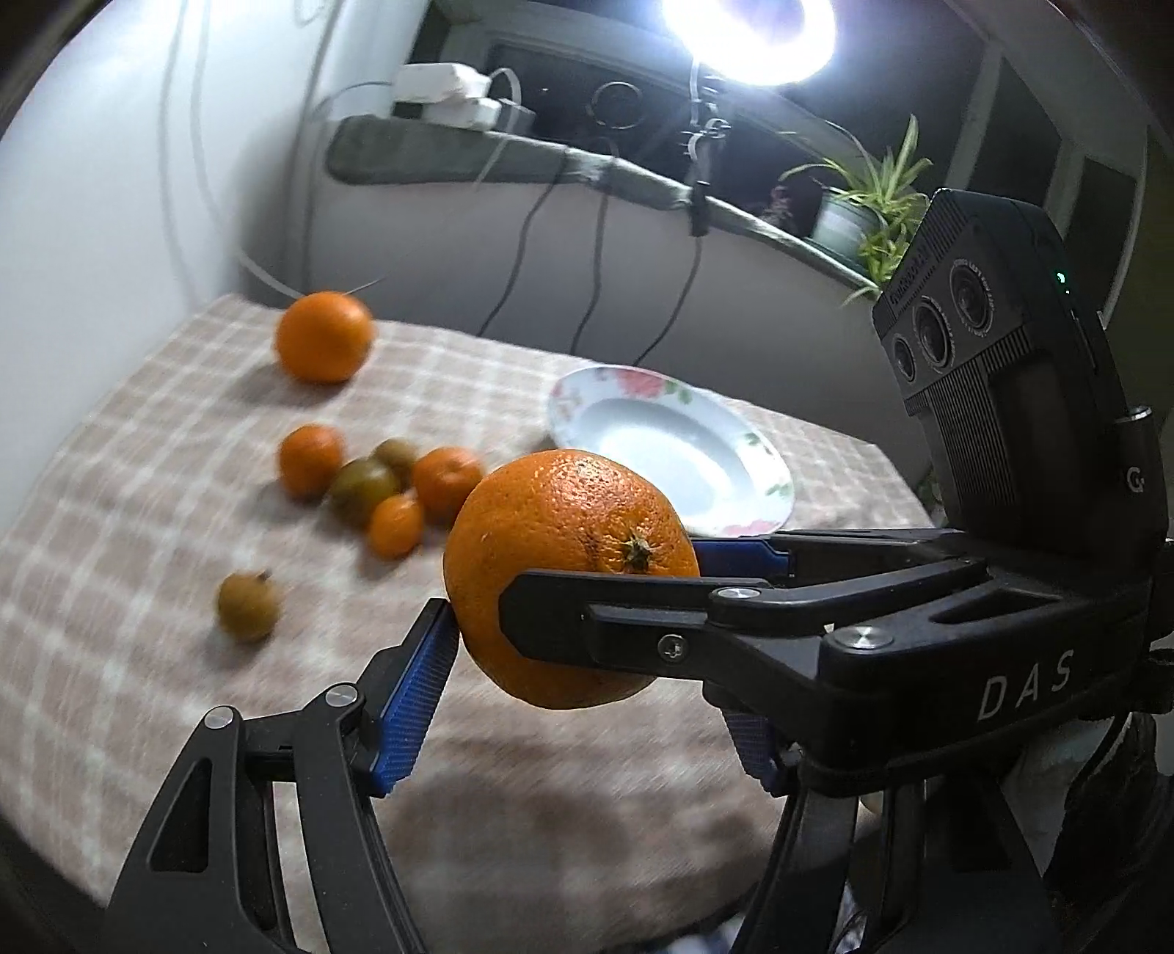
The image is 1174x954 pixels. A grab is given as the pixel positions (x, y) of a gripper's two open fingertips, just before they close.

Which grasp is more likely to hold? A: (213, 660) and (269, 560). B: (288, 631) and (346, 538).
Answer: A

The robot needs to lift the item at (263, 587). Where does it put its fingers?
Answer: [[240, 569], [263, 673]]

